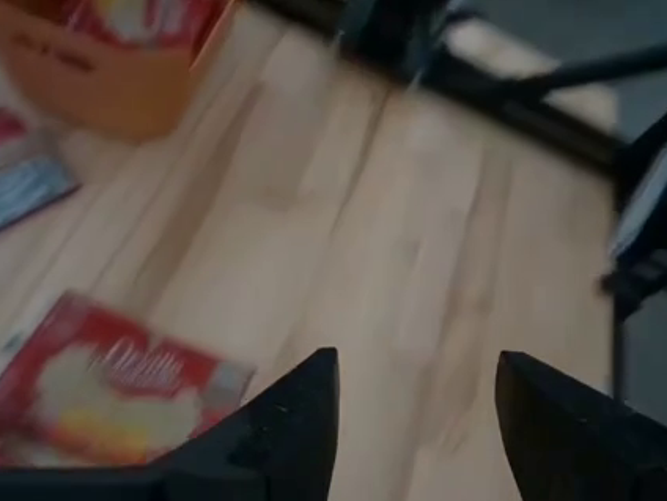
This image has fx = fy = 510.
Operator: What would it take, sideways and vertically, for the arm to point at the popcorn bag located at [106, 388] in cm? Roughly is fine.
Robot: left by 21 centimetres / down by 15 centimetres
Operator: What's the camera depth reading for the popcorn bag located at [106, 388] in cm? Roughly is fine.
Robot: approx. 38 centimetres
